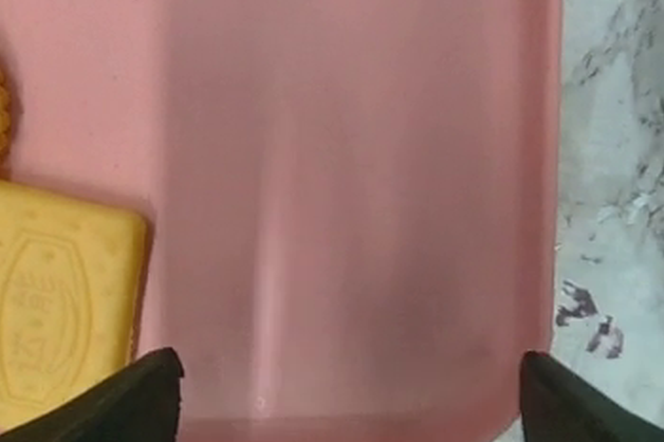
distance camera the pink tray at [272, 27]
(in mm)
150
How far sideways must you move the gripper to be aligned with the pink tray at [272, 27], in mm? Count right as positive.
-15
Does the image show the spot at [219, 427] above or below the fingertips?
below
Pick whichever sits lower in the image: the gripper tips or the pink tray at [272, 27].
the gripper tips
